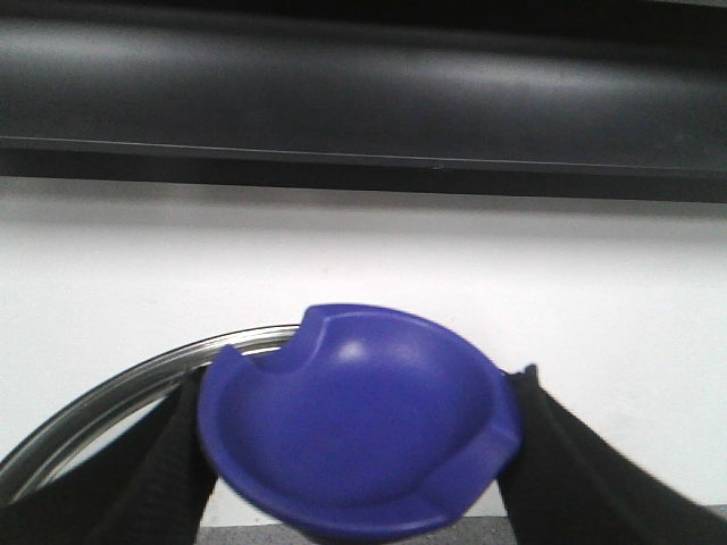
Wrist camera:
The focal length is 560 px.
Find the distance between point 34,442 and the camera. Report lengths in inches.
Somewhere near 5.6 inches.

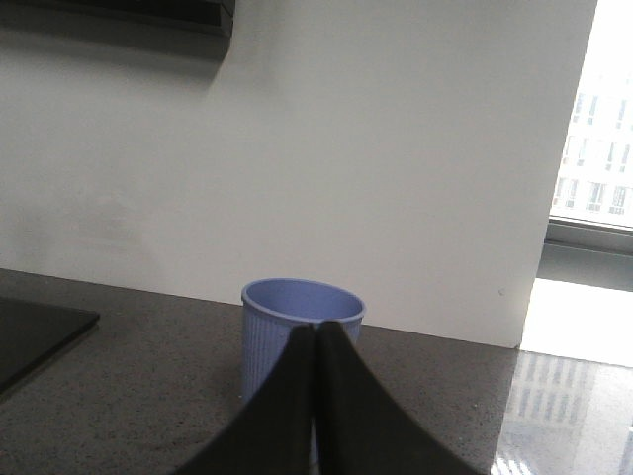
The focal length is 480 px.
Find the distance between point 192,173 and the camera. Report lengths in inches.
Somewhere near 22.6 inches.

